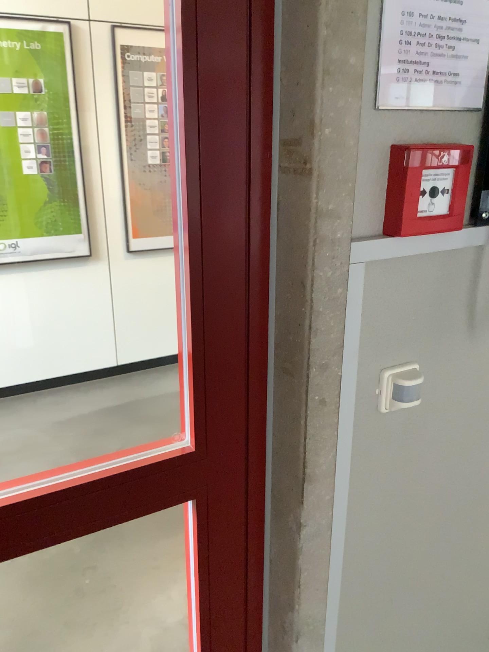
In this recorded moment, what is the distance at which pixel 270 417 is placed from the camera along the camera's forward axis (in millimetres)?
912

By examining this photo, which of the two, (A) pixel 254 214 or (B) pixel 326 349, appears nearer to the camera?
(A) pixel 254 214

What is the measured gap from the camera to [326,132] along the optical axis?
76 cm

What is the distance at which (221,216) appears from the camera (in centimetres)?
77

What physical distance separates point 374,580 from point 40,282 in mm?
2642

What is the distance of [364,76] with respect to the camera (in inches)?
29.6

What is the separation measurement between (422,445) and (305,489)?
31cm

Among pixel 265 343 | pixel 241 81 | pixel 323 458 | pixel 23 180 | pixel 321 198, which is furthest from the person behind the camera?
pixel 23 180

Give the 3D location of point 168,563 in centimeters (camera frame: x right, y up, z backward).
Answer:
(-30, -98, -218)

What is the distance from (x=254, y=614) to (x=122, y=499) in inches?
15.5

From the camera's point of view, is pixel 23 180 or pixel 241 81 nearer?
pixel 241 81

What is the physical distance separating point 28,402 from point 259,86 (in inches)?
116

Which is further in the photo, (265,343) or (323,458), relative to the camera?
(323,458)

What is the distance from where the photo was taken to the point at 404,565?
1188 mm

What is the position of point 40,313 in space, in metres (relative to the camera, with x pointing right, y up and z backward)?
(-1.20, 0.03, -3.22)

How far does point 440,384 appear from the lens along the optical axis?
3.46 feet

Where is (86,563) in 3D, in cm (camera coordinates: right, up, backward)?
(-61, -95, -211)

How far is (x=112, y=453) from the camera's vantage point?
0.88m

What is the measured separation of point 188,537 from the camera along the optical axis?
0.96 meters

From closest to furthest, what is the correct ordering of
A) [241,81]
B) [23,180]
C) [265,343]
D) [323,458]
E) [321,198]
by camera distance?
[241,81]
[321,198]
[265,343]
[323,458]
[23,180]

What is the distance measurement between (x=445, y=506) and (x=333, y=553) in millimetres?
311

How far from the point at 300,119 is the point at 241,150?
0.09 meters

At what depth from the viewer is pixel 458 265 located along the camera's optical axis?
0.97m
